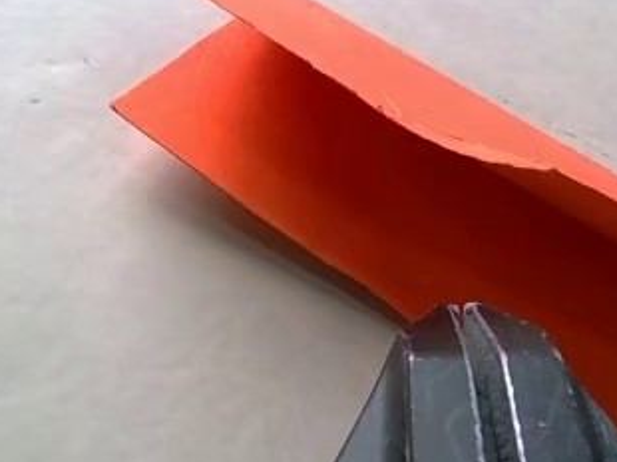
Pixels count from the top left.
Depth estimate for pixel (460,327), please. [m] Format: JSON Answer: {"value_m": 0.078}
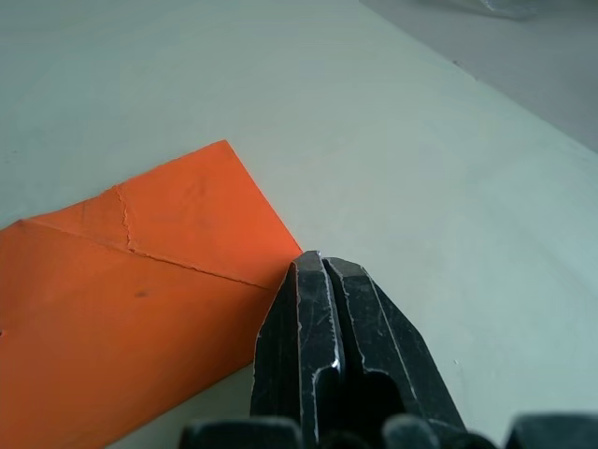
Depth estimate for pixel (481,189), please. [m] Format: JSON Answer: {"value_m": 0.130}
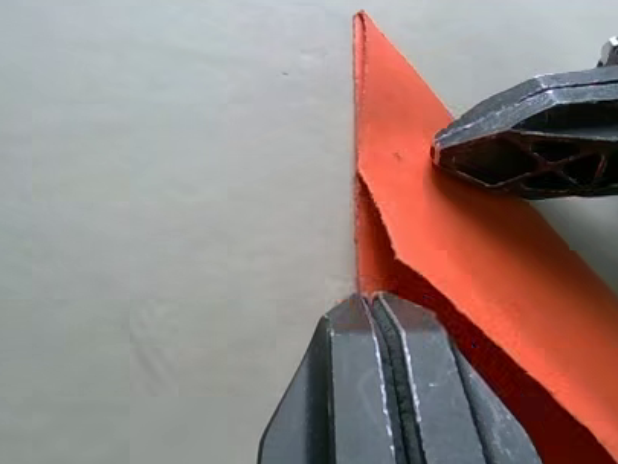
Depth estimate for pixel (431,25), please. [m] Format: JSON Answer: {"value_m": 0.201}
